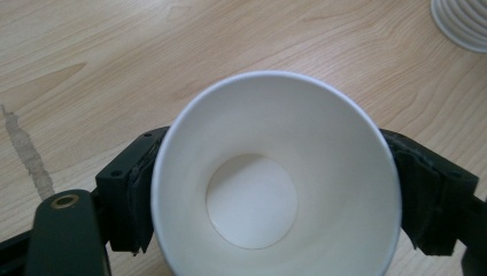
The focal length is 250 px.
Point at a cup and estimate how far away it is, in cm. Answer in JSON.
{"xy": [276, 196], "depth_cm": 12.9}
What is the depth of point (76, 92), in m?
0.153
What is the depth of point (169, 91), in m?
0.161
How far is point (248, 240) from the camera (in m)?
0.124
